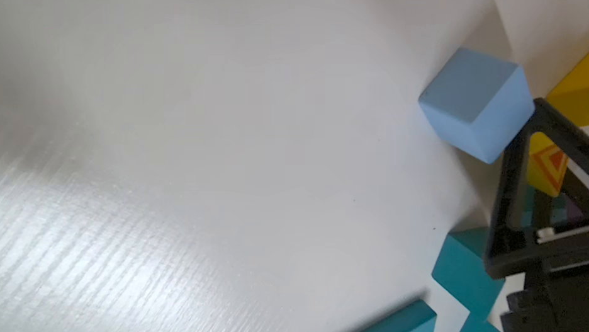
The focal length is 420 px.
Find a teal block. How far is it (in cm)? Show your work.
Position in the image: (458, 272)
Endpoints: (440, 252), (502, 283)
Size in the image = sqrt((502 - 440)**2 + (283 - 252)**2) = 69 px
Physical size ~ 3.7 cm
Distance = focal length * physical size / size in the image = 420 * 3.7 / 69 = 22.5 cm
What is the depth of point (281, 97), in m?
0.149
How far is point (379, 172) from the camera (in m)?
0.193
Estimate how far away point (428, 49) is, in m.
0.174
